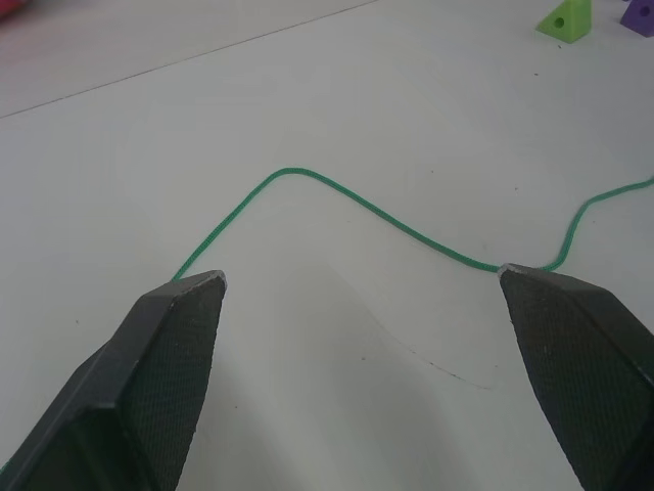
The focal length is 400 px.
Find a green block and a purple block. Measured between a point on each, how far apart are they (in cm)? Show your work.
Green block: pixel (568, 23), depth ≈ 29.6 cm
Purple block: pixel (637, 17), depth ≈ 31.6 cm
Difference in the image plane ≈ 6.8 cm
Depth difference = 31.6 − 29.6 = 2.0 cm
Straight-line distance = √(difference in the image plane² + depth difference²) = √(6.8² + 2.0²) = 7.1 cm
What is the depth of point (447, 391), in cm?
14.5
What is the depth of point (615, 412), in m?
0.062
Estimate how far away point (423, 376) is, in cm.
14.8
